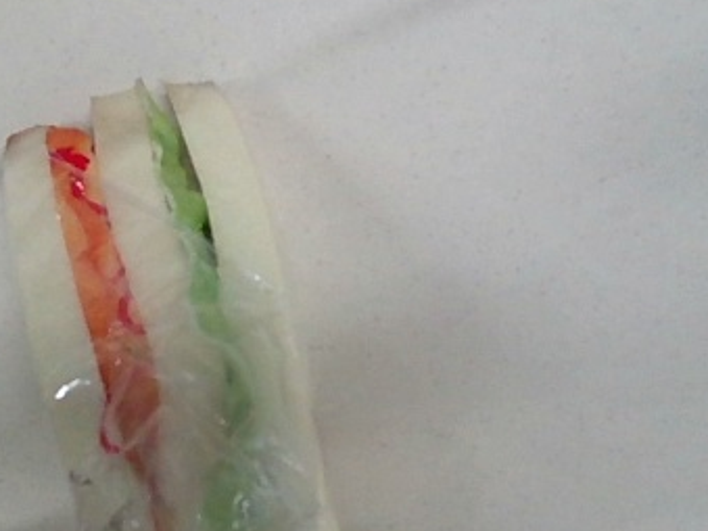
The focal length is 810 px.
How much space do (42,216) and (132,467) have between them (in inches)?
2.25

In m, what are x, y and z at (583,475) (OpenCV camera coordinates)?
(0.056, 0.051, 0.203)

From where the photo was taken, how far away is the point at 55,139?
16.3 cm

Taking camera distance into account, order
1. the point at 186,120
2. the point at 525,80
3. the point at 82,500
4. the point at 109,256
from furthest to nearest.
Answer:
the point at 525,80 → the point at 186,120 → the point at 109,256 → the point at 82,500

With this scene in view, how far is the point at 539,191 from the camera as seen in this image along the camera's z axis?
0.193 meters

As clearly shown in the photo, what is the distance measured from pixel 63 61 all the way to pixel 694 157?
5.78 inches

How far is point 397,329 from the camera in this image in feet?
0.639

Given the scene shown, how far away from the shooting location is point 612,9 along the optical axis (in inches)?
7.44

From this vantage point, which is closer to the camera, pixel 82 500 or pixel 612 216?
pixel 82 500

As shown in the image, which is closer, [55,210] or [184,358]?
[184,358]

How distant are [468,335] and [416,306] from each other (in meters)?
0.014

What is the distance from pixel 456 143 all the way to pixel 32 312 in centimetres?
10.2

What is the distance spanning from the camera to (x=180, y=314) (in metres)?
0.135

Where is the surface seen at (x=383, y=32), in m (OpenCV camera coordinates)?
(0.006, -0.053, 0.186)

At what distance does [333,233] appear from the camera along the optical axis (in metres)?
0.191

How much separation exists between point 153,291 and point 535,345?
0.099m

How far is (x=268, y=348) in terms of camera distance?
135mm

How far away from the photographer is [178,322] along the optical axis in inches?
5.28

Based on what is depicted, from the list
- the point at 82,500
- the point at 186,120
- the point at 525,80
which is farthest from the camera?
the point at 525,80

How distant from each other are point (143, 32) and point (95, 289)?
71 millimetres

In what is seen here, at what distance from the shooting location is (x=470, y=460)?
0.200 m

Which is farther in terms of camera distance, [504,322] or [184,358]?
[504,322]

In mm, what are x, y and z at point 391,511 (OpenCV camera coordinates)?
(9, 61, 200)
